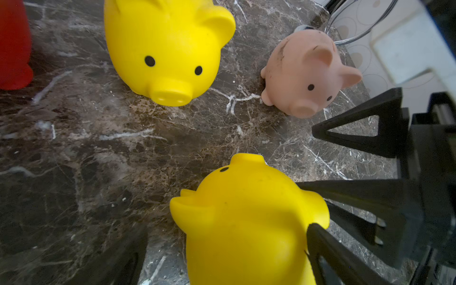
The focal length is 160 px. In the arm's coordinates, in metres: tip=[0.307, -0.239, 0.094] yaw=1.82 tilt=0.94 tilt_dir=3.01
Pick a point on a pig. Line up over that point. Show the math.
Pig: pixel (246, 221)
Spot straight below the gripper: (226, 232)
Error right in the picture ≈ 0.003 m
Error up in the picture ≈ 0.005 m
Picture right, in the arm's axes = (cos(yaw), sin(yaw)) = (cos(1.82), sin(1.82)) = (-0.247, 0.969)
Picture up, in the arm's axes = (-sin(yaw), cos(yaw)) = (-0.969, -0.247)
Move = error right * picture right + error up * picture up = 0.003 * (-0.247, 0.969) + 0.005 * (-0.969, -0.247) = (-0.006, 0.002) m
Target = tip + move = (0.307, -0.239) + (-0.006, 0.002) = (0.301, -0.237) m
Length of the move = sqrt((-0.006)^2 + 0.002^2) = 0.006 m
Lined up before the move (within 0.02 m)? 0.006 < 0.02, so yes
